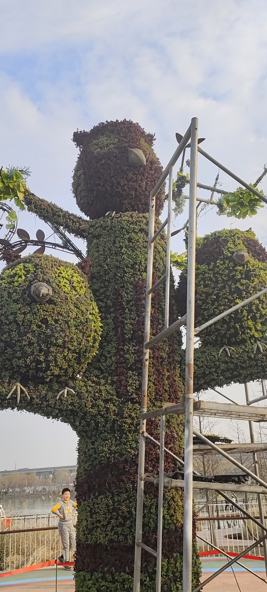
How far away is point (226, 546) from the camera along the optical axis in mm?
11742

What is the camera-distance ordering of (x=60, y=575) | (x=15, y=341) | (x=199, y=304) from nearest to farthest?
(x=15, y=341) < (x=199, y=304) < (x=60, y=575)

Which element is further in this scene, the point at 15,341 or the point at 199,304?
the point at 199,304

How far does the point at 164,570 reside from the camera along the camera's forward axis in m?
3.87

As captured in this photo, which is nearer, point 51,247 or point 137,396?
point 137,396

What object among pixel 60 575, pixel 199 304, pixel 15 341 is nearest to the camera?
pixel 15 341

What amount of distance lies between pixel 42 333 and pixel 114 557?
7.13 ft

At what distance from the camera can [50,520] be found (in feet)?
36.2

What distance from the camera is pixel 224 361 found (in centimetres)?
481

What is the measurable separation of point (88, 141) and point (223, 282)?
2516 millimetres

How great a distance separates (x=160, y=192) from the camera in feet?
18.6

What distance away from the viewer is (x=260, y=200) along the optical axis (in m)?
5.01

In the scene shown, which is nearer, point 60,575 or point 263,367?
point 263,367

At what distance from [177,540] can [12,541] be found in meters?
7.50

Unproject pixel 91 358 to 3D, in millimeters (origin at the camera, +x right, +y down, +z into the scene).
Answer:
(-440, 652, 4583)

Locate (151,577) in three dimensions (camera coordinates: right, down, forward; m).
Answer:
(0.16, 2.49, 3.77)

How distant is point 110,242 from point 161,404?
1948mm

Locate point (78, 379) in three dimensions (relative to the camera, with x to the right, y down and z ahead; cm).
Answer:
(-56, 86, 447)

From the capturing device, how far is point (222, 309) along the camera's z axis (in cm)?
489

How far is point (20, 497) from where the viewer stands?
1596 inches

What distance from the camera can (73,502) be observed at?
8267mm

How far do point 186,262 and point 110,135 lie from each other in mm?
1880

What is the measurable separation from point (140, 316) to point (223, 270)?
1.11 meters
